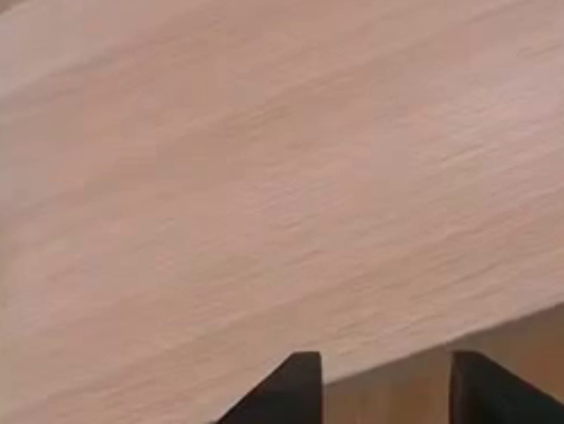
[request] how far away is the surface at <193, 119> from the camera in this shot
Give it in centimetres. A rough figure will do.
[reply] 25 centimetres
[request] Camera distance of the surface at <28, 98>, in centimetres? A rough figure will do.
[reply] 28 centimetres
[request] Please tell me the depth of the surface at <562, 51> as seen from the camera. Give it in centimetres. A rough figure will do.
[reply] 21 centimetres
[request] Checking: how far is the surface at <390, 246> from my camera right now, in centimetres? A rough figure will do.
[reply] 20 centimetres
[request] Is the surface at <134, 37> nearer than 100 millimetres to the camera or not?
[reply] No
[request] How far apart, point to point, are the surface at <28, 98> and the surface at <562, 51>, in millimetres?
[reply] 190 millimetres
